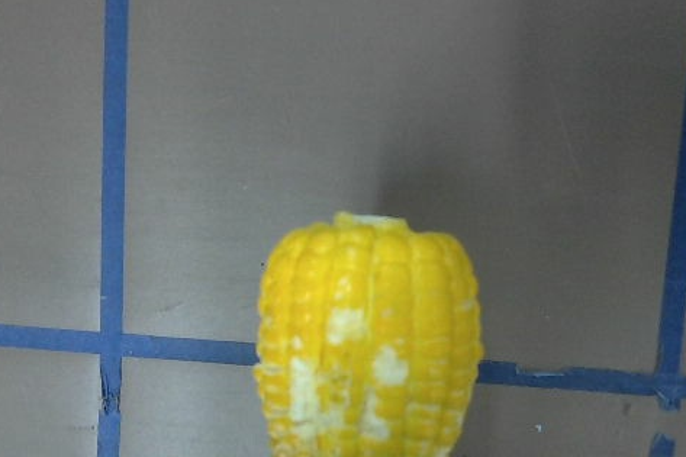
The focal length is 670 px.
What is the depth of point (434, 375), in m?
0.136
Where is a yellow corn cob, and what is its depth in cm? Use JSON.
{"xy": [369, 337], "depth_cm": 13.2}
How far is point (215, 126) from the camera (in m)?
0.284
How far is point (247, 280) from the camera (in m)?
0.289
